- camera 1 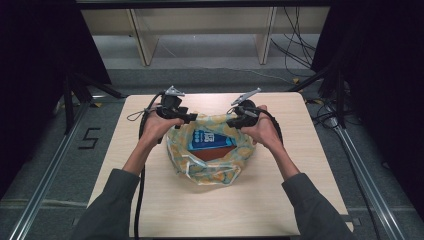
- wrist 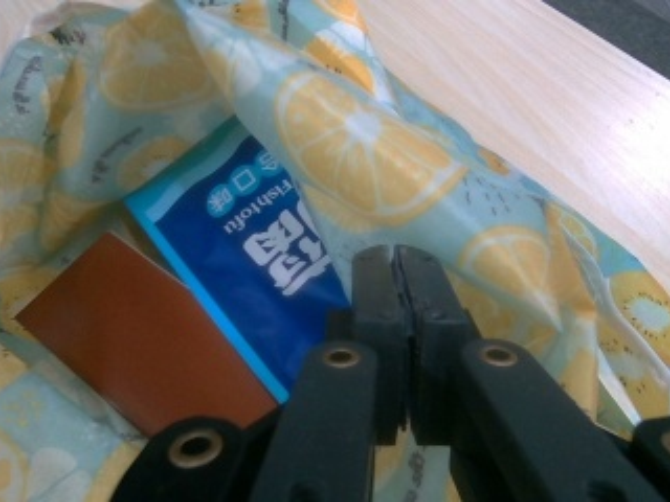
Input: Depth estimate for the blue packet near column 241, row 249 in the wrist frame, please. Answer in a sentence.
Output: The picture puts the blue packet near column 241, row 249 in the wrist frame at a depth of 0.207 metres.
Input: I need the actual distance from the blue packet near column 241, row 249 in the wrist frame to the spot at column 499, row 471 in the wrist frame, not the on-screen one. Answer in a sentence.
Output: Measured in 3D, the distance from the blue packet near column 241, row 249 in the wrist frame to the spot at column 499, row 471 in the wrist frame is 0.166 metres.
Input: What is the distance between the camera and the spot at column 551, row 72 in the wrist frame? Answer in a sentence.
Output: The spot at column 551, row 72 in the wrist frame lies at roughly 0.316 metres from the camera.
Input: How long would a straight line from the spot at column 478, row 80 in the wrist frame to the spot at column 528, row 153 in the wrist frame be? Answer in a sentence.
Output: The actual distance between the spot at column 478, row 80 in the wrist frame and the spot at column 528, row 153 in the wrist frame is close to 0.069 metres.
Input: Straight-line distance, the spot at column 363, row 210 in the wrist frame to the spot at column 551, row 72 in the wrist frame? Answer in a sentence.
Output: The vector from the spot at column 363, row 210 in the wrist frame to the spot at column 551, row 72 in the wrist frame has a length of 0.279 metres.
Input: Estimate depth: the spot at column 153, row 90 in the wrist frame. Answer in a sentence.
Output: In camera coordinates, the spot at column 153, row 90 in the wrist frame has a depth of 0.182 metres.
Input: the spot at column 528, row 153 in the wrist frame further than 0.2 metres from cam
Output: yes
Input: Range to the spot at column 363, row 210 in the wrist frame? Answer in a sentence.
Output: The camera is separated from the spot at column 363, row 210 in the wrist frame by 0.110 metres.
